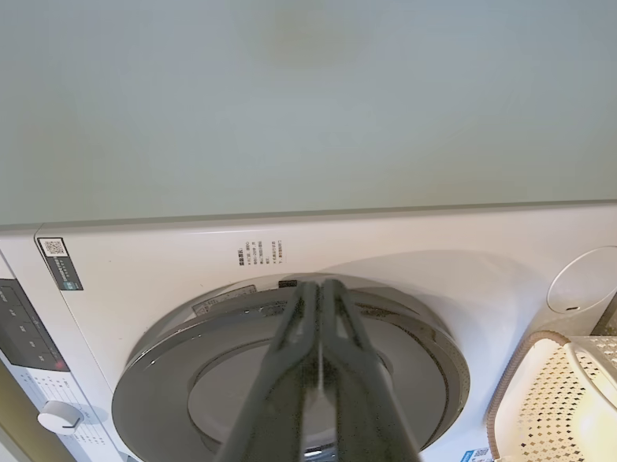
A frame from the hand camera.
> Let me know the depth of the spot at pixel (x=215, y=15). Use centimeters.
28.4 cm.
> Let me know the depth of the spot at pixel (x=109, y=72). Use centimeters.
29.6 cm.
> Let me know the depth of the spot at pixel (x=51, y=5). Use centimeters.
27.0 cm.
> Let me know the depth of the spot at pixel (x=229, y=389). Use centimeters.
51.4 cm.
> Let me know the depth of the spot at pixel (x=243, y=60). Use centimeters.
30.2 cm.
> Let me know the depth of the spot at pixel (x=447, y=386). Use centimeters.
50.2 cm.
